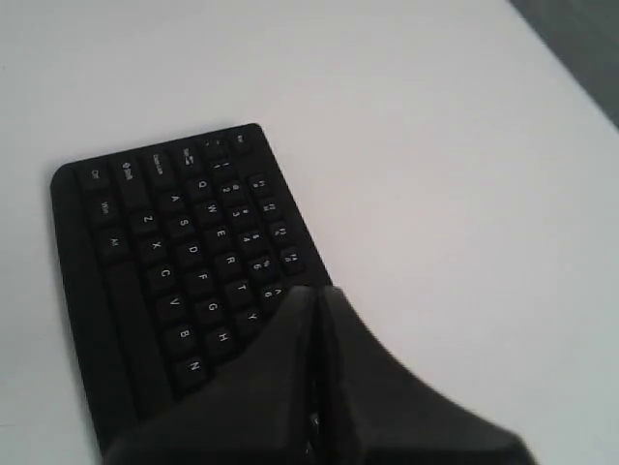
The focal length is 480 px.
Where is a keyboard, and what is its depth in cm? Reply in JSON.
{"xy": [184, 239], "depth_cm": 29.4}
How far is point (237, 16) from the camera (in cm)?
41.9
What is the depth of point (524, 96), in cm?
45.7
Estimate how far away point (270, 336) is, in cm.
8.9
